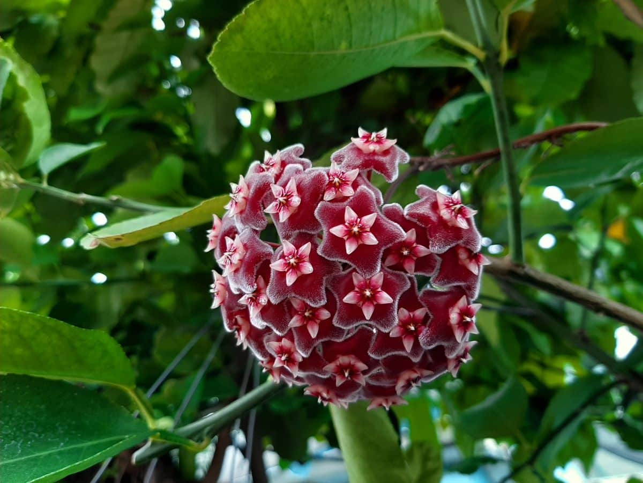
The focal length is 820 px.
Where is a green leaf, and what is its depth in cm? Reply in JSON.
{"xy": [154, 224], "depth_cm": 20.9}
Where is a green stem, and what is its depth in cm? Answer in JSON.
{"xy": [211, 421], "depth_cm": 22.7}
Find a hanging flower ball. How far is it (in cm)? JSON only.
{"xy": [346, 275], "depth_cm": 19.1}
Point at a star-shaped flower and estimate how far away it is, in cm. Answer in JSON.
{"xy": [357, 232], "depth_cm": 18.7}
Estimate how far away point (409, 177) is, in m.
0.24
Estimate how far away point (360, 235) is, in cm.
18.7
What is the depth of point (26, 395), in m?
0.21
